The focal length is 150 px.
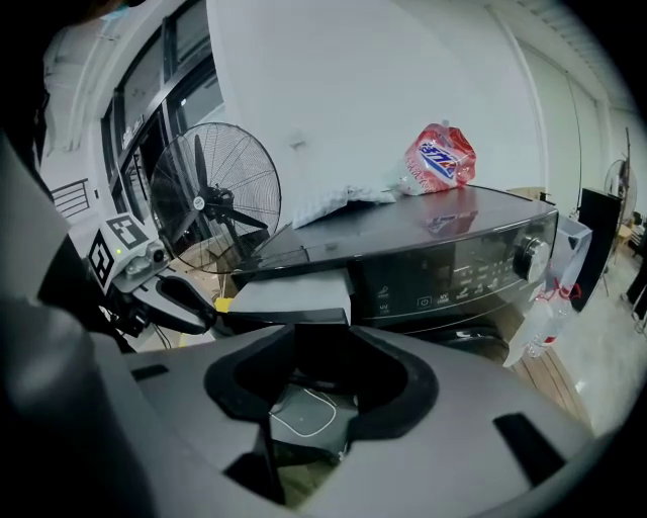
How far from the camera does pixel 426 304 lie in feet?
0.547

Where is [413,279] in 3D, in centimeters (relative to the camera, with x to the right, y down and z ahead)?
(10.3, 2.9, 15.8)

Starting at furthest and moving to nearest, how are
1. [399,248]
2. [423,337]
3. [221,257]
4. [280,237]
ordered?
[221,257] → [280,237] → [423,337] → [399,248]

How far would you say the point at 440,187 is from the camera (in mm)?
320

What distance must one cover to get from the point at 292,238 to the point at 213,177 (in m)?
0.681

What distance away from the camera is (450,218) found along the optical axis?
0.179m

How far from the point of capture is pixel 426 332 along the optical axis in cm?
18.5

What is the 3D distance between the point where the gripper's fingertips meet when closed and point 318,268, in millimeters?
94

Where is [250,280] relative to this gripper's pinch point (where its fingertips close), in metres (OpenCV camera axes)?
(-0.115, -0.009, 0.132)

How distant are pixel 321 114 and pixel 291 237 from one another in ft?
2.557

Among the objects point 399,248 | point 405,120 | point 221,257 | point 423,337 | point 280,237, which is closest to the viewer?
point 399,248

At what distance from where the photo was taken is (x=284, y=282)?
20.7 cm

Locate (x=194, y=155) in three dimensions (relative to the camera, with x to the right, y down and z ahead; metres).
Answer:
(-0.618, -0.474, 0.522)

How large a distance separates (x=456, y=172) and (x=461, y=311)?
36.4cm

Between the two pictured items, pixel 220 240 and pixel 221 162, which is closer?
pixel 221 162

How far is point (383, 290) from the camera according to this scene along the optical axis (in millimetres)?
173

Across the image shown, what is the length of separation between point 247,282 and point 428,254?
266 millimetres

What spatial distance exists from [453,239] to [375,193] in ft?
0.855

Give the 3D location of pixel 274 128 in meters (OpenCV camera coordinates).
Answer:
(-0.279, -0.711, 0.701)

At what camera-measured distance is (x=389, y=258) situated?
156 millimetres

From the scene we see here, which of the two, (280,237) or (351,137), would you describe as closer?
(280,237)

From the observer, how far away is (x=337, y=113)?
63.5 centimetres

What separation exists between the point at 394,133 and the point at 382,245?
0.847m

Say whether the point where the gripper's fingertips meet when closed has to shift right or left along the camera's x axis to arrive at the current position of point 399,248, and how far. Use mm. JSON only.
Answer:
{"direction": "right", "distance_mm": 89}

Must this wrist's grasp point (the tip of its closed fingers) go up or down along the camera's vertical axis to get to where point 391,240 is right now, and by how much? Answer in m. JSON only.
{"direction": "up", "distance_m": 0.070}

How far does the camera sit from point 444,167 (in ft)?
0.973

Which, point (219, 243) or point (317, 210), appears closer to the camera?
point (317, 210)
